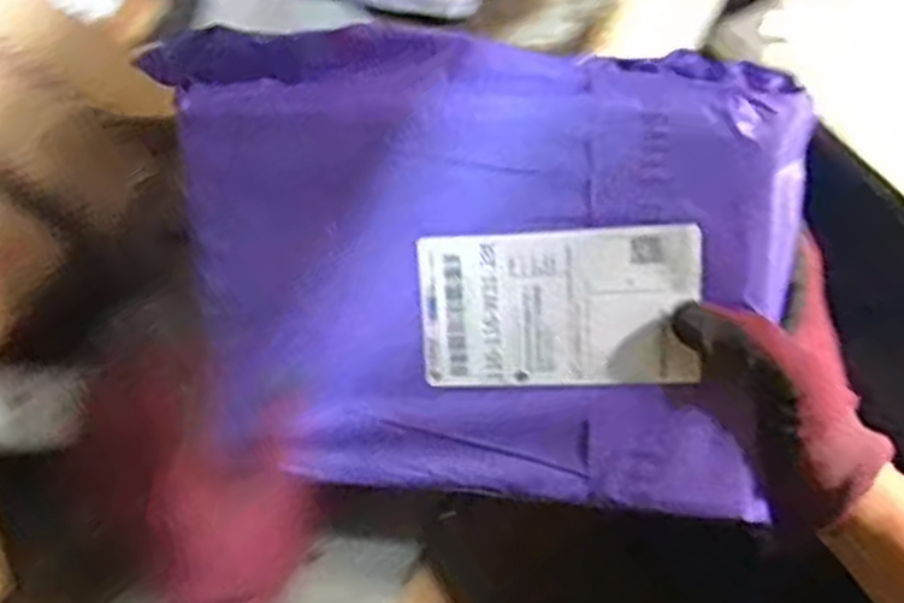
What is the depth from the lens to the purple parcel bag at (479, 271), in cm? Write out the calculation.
Opposite edges: (188, 222), (806, 222)
True span across the view ~ 29.7 cm
Span in pixels = 806 - 188 = 618 px
Focal length ~ 930 px
Depth = focal length * true span / span in pixels = 930 * 29.7 / 618 = 44.7 cm
